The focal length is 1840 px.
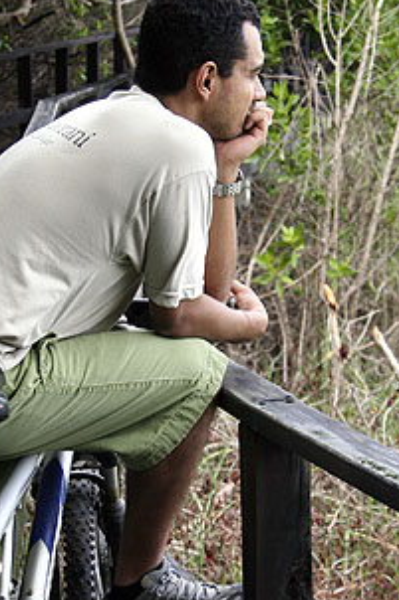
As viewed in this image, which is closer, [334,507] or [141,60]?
[141,60]

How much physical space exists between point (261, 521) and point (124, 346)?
398mm

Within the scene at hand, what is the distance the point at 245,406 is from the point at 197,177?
1.38 feet

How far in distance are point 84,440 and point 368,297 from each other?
23.5 feet

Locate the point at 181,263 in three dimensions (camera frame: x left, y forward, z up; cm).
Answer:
(3, 321, 6)

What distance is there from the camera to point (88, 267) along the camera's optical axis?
3.20 m

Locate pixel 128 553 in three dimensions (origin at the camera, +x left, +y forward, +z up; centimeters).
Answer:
(14, 350, -48)

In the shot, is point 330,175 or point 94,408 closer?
point 94,408

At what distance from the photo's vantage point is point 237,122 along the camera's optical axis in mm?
3527

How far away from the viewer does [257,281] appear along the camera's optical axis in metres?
8.50

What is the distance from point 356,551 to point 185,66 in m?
4.19

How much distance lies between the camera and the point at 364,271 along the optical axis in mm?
9412

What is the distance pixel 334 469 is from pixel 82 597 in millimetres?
803

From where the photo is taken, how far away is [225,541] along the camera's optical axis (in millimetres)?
7079

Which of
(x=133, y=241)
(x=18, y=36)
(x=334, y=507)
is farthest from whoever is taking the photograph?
(x=18, y=36)

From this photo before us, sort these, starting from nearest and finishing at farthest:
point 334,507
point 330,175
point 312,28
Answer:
point 334,507 → point 330,175 → point 312,28

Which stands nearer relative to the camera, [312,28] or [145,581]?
[145,581]

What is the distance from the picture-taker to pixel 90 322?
3307mm

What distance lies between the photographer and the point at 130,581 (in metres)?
3.51

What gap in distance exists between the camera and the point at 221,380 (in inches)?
131

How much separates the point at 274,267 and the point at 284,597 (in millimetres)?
5445

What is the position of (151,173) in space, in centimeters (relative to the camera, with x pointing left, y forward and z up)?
(8, 316, 21)

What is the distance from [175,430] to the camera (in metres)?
3.31
